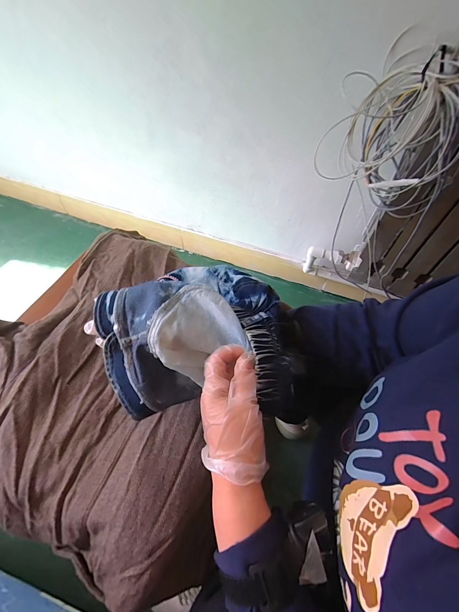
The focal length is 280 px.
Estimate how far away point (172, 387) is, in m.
0.347
